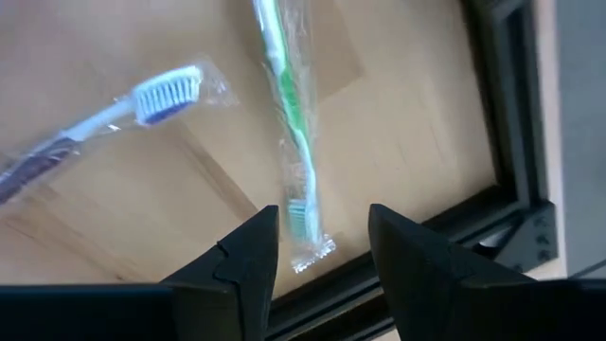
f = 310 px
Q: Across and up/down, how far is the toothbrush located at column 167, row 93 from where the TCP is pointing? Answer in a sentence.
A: The alignment correction needed for the toothbrush located at column 167, row 93 in the tool frame is 6.5 centimetres to the left and 4.0 centimetres up.
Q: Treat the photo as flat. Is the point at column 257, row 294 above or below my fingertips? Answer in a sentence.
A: In the photo, the point at column 257, row 294 is below the fingertips.
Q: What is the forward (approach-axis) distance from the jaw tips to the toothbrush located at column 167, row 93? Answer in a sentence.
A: Projected onto the approach axis, the distance from the fingertips to the toothbrush located at column 167, row 93 comes to 3.2 centimetres.
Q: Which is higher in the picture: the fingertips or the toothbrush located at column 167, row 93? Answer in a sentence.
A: In the picture, the toothbrush located at column 167, row 93 appears higher than the fingertips.
